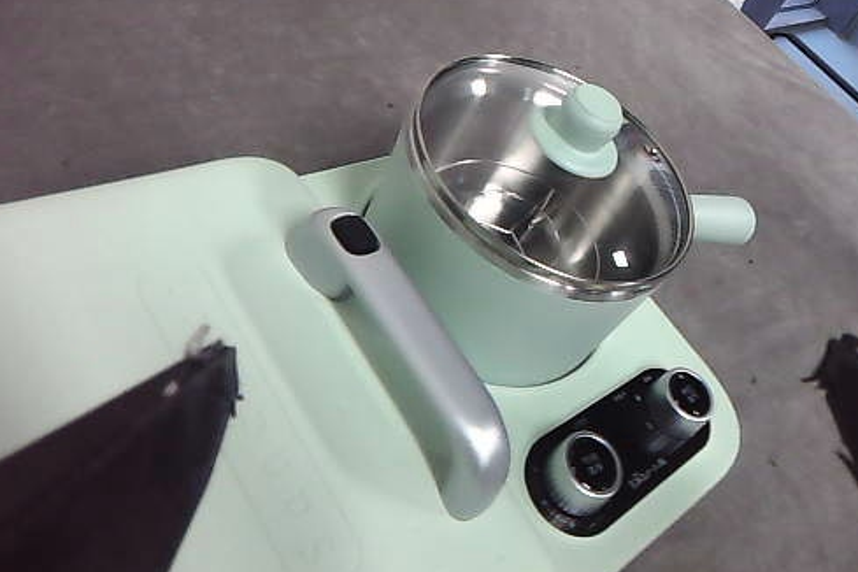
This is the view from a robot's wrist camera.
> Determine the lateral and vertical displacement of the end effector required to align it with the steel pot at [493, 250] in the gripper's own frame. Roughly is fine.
18 millimeters left, 83 millimeters down.
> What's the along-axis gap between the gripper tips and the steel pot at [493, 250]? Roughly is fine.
211 millimeters.
